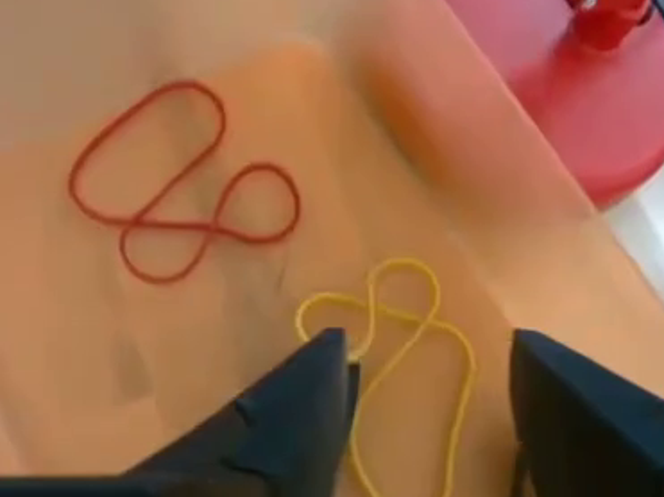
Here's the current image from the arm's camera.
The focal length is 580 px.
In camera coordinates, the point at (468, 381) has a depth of 212 mm.
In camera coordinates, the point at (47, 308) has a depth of 200 mm.
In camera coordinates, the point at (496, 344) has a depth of 220 mm.
